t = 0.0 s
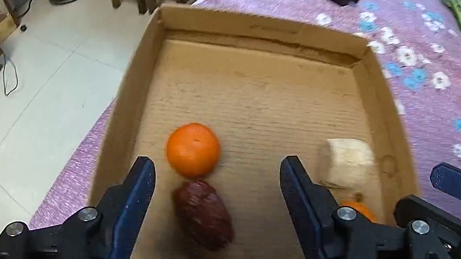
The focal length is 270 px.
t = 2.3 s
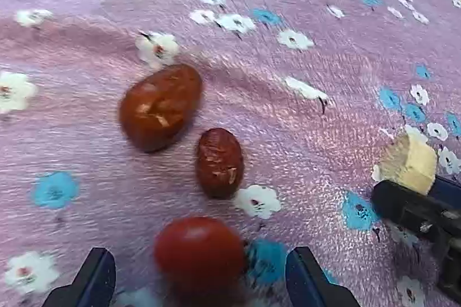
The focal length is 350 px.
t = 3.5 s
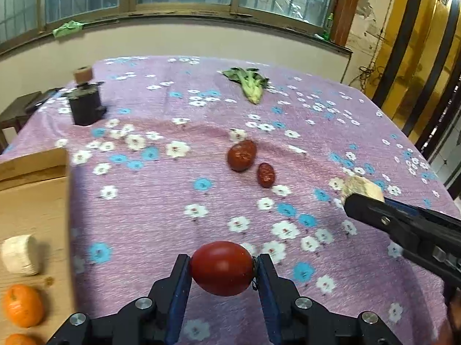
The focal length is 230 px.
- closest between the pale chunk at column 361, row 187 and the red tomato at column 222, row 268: The red tomato
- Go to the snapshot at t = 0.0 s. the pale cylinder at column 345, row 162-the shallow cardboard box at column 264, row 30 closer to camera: The pale cylinder
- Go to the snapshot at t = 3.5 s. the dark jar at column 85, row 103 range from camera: 27.8 cm
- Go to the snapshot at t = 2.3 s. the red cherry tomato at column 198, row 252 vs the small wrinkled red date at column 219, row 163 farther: The small wrinkled red date
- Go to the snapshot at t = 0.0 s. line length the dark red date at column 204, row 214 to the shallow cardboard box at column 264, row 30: 16.1 cm
